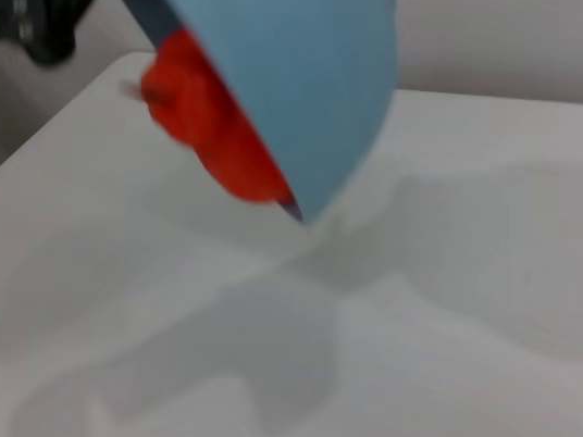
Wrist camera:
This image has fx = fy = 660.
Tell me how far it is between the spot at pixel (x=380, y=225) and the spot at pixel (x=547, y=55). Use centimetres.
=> 18.8cm
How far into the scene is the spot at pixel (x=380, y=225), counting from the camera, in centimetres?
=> 45.0cm
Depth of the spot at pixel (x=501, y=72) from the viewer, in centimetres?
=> 53.3cm
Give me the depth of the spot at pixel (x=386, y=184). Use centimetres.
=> 47.9cm
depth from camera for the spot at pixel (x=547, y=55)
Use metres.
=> 0.498m
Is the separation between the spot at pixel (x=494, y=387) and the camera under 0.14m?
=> no
